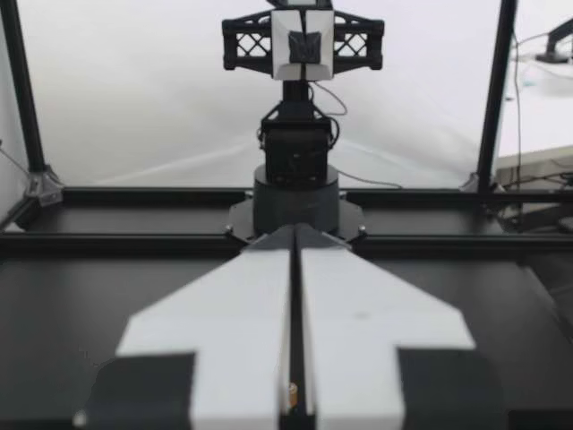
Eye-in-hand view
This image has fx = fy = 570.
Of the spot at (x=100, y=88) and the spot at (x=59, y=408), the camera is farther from the spot at (x=100, y=88).
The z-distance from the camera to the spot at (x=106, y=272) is 30.0 in.
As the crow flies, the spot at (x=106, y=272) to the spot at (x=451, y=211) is 21.1 in.
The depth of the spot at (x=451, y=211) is 36.6 in.
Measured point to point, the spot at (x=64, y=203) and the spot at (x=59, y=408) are 19.6 in apart.
